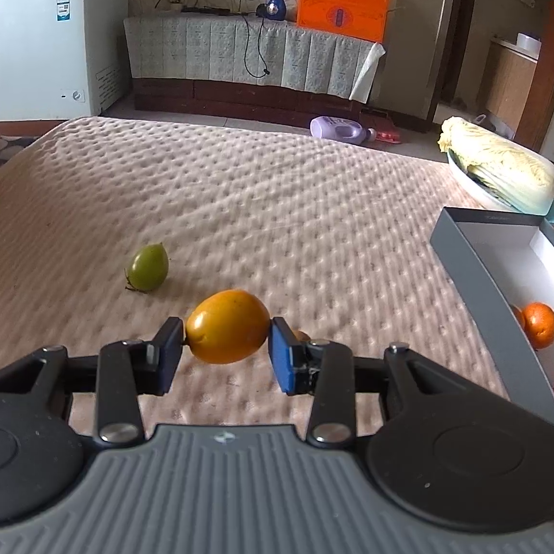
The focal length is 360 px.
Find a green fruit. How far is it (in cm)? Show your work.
Position in the image: (148, 268)
Endpoints: (147, 245), (147, 292)
Span in the image = 292 − 245 = 47 px
Actual span ≈ 3.3 cm
Depth = focal length × actual span / span in the image = 360 × 3.3 / 47 = 25.3 cm
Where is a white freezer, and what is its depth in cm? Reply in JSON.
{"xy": [34, 31], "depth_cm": 130.6}
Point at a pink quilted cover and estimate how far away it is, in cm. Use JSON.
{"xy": [276, 209], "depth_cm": 33.9}
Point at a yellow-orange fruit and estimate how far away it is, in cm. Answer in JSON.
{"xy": [227, 325], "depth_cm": 13.9}
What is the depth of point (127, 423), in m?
0.063
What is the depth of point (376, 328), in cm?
23.6
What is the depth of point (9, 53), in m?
1.376
